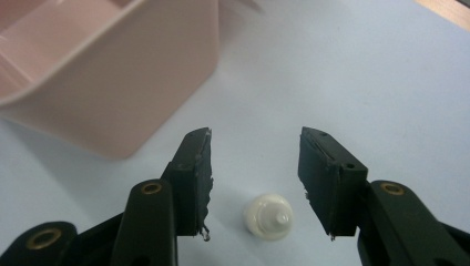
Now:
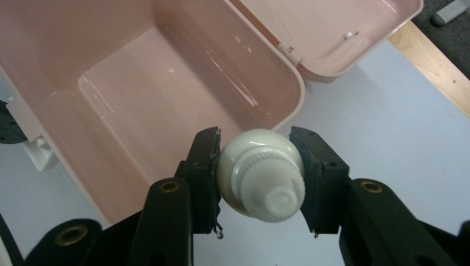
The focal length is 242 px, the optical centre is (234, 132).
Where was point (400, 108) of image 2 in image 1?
[363, 15]
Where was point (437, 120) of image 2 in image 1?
[405, 21]
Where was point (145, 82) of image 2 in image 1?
[75, 32]
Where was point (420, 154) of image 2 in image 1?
[396, 56]
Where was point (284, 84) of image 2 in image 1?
out of view
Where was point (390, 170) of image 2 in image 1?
[367, 77]
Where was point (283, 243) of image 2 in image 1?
[258, 175]
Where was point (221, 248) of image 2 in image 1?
hidden
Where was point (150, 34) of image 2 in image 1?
out of view
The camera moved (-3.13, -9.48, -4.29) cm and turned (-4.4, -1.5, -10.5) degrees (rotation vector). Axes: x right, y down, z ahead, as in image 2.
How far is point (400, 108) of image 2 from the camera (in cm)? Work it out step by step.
Match in image 1: (363, 15)
Lens distortion: small
Corrected for the turn = (363, 15) rotated by (4.4, 1.5, 10.5) degrees = (398, 17)
Parallax in y = 17 - 108 = -91 px
Pixels from centre = 17 - 132 = -115 px
Depth = (focal length * move down - pixels from centre * move ahead) / parallax = (242 * (-9.48) - (-115) * (-4.29)) / (-91) = (-2294.16 - 493.35) / (-91) = -2787.51 / (-91) = 30.6 cm
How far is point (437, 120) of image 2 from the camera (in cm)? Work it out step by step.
Match in image 1: (405, 21)
Lens distortion: small
Corrected for the turn = (405, 21) rotated by (4.4, 1.5, 10.5) degrees = (441, 31)
Parallax in y = 31 - 120 = -89 px
Pixels from centre = 31 - 132 = -101 px
Depth = (focal length * move down - pixels from centre * move ahead) / parallax = (242 * (-9.48) - (-101) * (-4.29)) / (-89) = (-2294.16 - 433.29) / (-89) = -2727.45 / (-89) = 30.6 cm
